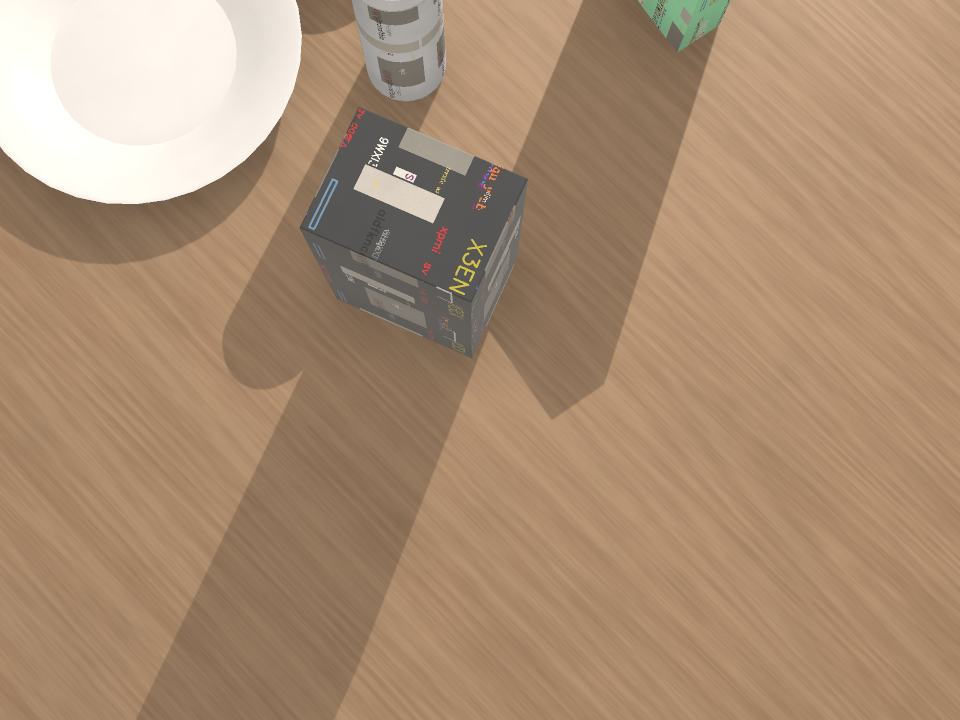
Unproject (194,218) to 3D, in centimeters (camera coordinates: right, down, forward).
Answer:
(-18.8, -9.3, 73.9)

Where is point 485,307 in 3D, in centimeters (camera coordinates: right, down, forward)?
(0.3, -3.1, 65.9)

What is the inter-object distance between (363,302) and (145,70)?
22.5cm

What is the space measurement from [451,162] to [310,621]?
302 mm

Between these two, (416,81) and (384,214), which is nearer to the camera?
(384,214)

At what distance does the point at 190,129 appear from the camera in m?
0.745

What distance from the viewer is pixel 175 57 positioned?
0.754m

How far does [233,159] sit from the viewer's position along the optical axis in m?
0.723

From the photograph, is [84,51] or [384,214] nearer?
[384,214]

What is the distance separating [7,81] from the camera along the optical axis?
29.10 inches

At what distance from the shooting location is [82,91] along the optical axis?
750 millimetres

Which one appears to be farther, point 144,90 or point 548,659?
point 144,90

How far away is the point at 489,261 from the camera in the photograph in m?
0.569

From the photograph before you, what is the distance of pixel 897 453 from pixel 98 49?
0.587 metres

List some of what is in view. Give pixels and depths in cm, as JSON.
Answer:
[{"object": "box", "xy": [416, 230], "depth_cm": 57.1}]

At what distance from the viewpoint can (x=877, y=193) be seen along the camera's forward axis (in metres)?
0.745

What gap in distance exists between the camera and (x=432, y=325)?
672 mm

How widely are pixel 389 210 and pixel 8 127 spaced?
1.022ft
